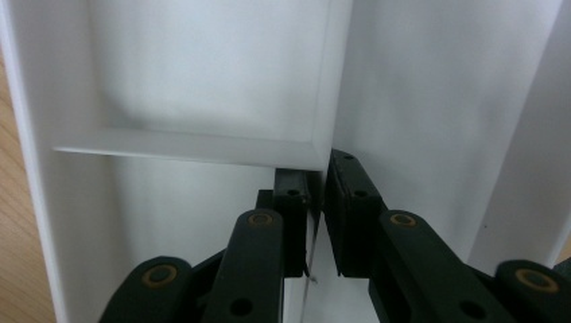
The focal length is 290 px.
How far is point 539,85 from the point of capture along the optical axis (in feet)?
0.35

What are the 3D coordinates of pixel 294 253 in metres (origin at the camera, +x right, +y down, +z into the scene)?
(0.002, 0.024, 0.075)

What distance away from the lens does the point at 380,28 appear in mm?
99

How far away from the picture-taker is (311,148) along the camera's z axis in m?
0.09

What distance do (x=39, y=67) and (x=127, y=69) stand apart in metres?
0.02

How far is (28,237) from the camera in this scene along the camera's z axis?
11.6cm

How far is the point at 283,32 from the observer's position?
9.4cm

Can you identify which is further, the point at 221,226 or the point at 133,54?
the point at 221,226

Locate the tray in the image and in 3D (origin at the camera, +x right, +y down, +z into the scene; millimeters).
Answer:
(202,66), at (-27, -31, 96)

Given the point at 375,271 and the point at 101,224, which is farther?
the point at 101,224

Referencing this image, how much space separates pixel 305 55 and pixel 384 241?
0.06m

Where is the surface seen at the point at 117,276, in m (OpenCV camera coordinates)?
(-0.060, 0.041, 0.104)

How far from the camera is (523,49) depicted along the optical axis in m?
0.10

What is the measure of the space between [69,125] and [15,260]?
8.3 cm

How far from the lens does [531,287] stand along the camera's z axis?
5.1cm

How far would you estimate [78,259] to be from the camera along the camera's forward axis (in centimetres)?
8.7

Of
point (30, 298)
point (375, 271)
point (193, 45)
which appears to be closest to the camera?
point (375, 271)
